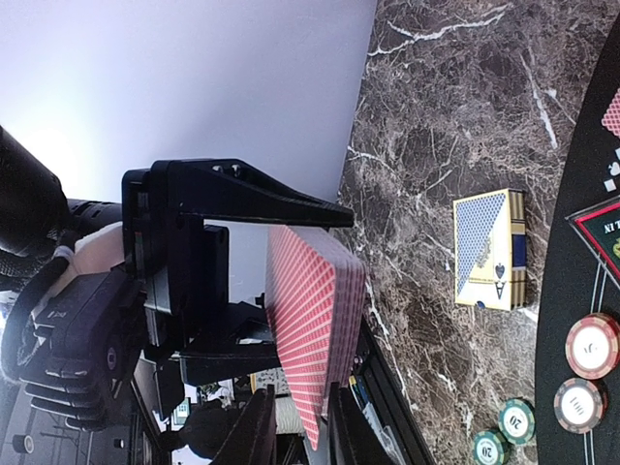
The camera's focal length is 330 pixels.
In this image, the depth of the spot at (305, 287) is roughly 11.5 cm.
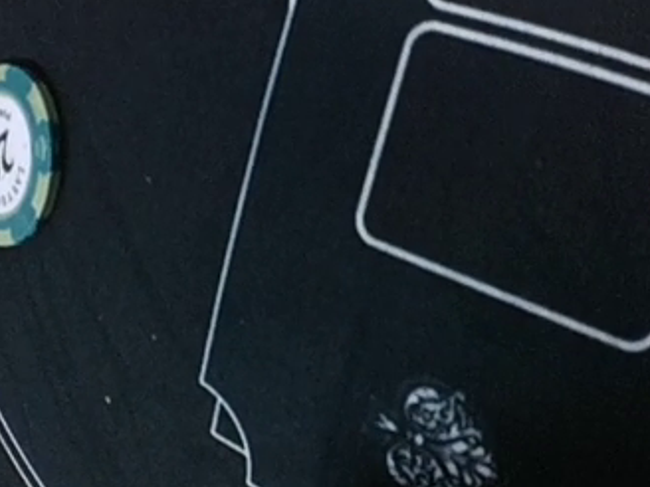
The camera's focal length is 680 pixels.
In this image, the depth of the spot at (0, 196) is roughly 13.9 cm.
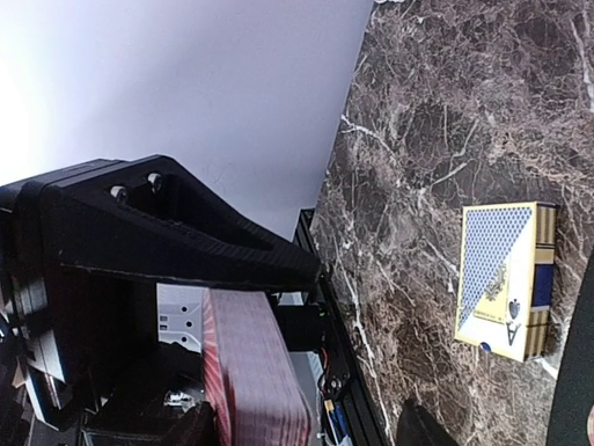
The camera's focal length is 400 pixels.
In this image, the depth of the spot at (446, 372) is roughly 27.9 cm.
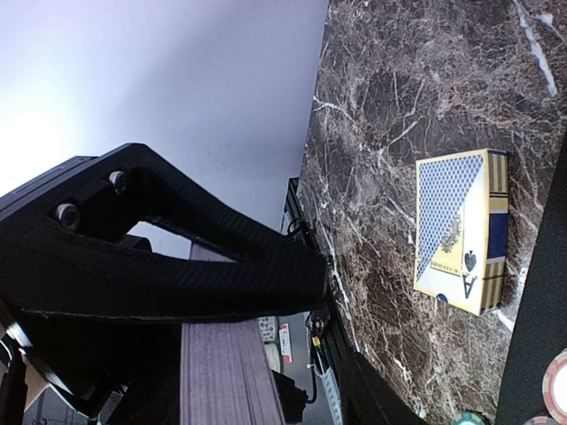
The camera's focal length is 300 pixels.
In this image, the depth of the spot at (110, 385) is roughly 10.2 cm.
